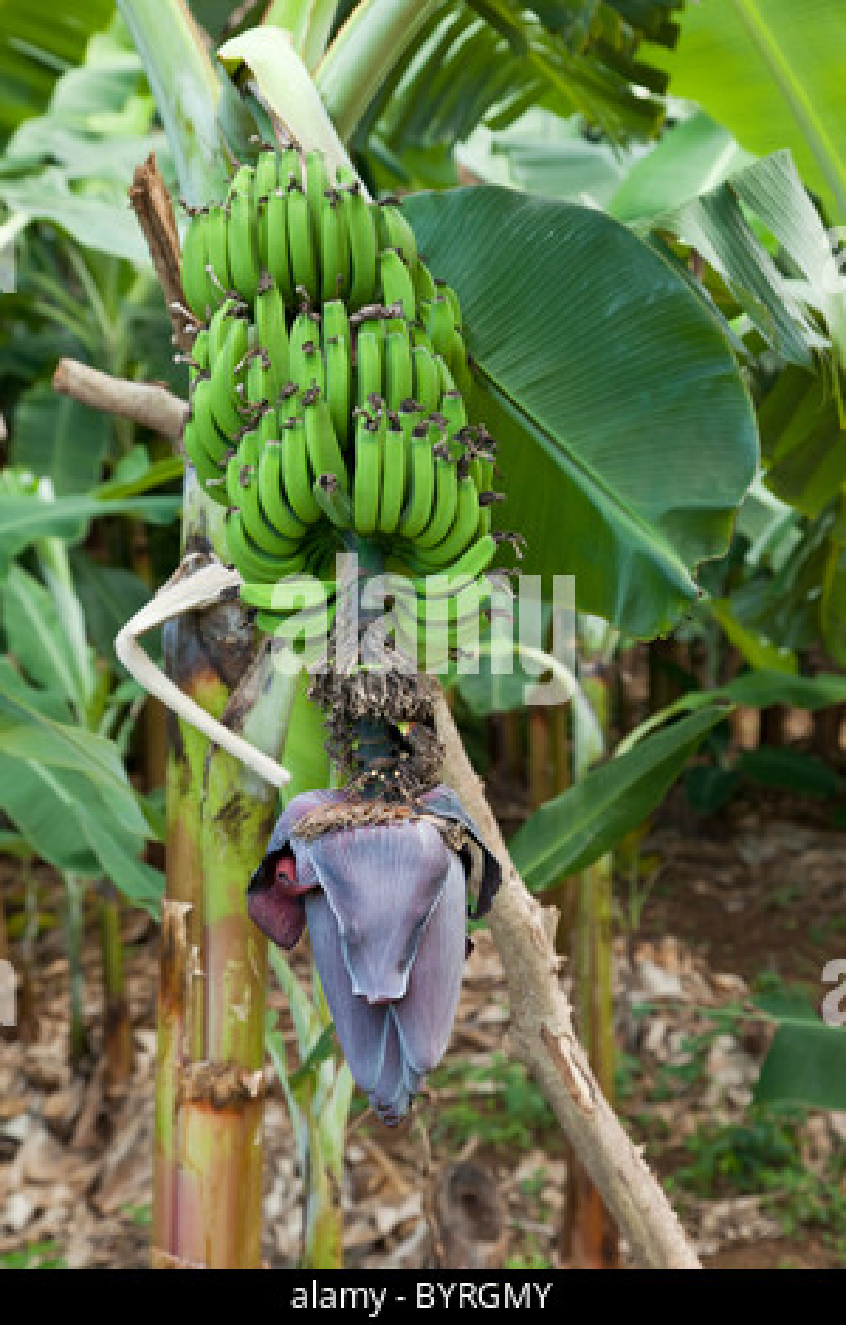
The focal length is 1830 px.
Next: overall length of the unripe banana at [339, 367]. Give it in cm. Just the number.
14.7

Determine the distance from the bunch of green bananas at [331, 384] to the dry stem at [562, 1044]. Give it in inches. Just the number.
40.0

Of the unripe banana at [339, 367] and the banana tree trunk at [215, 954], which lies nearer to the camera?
unripe banana

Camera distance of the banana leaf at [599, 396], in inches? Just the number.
85.8

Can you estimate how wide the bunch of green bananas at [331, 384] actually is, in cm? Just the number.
30.5

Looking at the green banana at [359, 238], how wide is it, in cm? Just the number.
2.7

